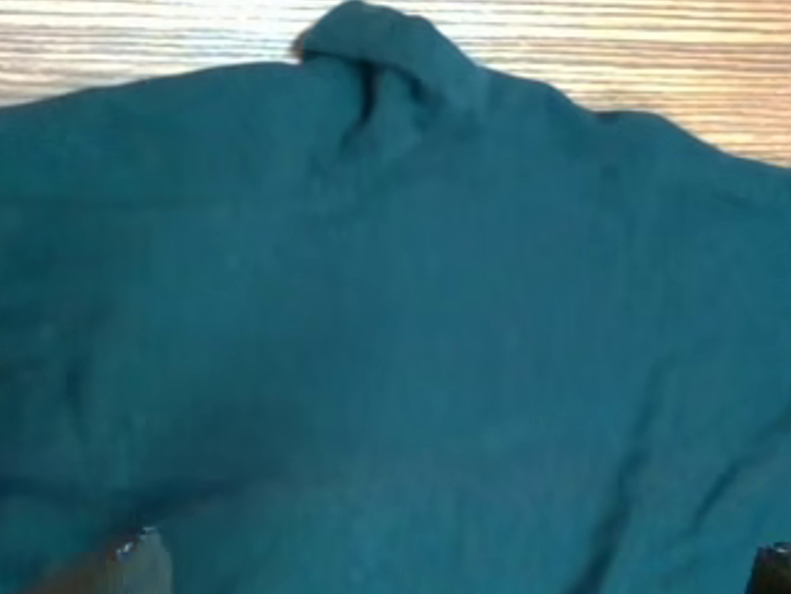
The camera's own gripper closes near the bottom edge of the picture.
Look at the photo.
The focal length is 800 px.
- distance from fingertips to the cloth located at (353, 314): 18 cm
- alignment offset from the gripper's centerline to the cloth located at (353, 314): left: 4 cm; down: 6 cm
